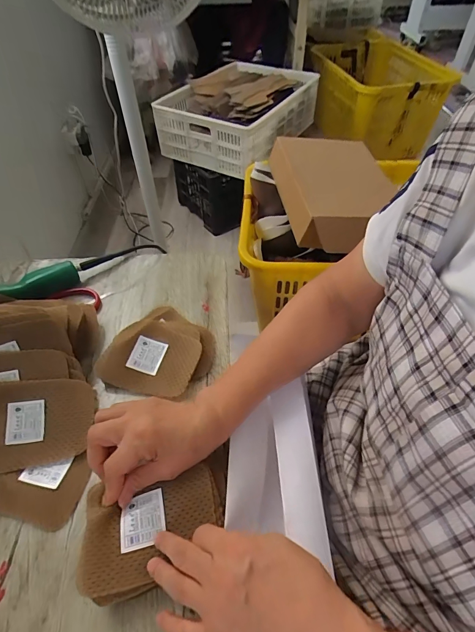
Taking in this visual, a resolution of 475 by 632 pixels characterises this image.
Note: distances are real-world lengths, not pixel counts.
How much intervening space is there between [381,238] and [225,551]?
28.9 centimetres

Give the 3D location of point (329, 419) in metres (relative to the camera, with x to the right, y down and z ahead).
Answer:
(0.106, 0.119, 0.414)

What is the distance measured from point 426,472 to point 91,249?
5.801 feet

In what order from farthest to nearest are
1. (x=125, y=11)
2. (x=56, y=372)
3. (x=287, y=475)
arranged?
(x=125, y=11) → (x=56, y=372) → (x=287, y=475)

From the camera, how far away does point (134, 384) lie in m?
0.46

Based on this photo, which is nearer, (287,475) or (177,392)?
(287,475)

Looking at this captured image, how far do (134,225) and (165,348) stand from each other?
1.29 meters

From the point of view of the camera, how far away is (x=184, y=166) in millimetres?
1600

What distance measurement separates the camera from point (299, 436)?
38.2 cm

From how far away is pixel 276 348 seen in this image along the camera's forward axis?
1.346ft

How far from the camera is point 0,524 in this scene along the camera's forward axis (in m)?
0.37

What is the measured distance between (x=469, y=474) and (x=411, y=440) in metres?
0.04

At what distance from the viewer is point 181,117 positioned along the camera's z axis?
134.4 cm

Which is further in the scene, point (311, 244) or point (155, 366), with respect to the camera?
point (311, 244)

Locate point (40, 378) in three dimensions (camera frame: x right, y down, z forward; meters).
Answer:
(-0.238, 0.075, 0.438)

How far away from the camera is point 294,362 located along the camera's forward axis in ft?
1.35

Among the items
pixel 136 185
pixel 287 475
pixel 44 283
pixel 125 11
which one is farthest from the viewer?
pixel 136 185

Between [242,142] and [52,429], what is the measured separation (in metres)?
1.10

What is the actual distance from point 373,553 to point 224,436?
168 mm

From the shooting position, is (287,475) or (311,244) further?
(311,244)

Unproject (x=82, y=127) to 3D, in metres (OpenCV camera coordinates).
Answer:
(-0.611, -0.744, 1.403)

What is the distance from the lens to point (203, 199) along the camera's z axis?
1.61 meters

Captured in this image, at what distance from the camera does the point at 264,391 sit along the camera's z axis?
1.303ft
